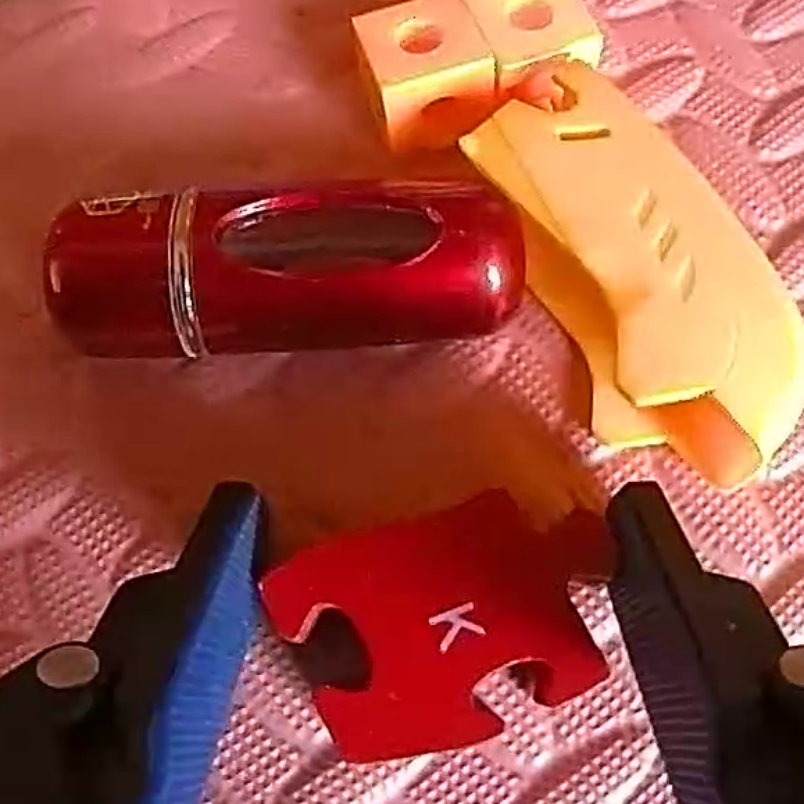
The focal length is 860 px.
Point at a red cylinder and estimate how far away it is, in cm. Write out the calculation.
Pixel: (299, 267)
Edges: (43, 280), (523, 258)
Size in the image = √((523 - 43)² + (280 - 258)²) = 481 px
Physical size ≈ 7.1 cm
Distance from the camera = focal length · physical size / size in the image = 860 · 7.1 / 481 = 12.7 cm
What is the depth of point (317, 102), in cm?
15.9
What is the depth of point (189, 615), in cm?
8.5
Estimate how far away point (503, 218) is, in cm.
12.2
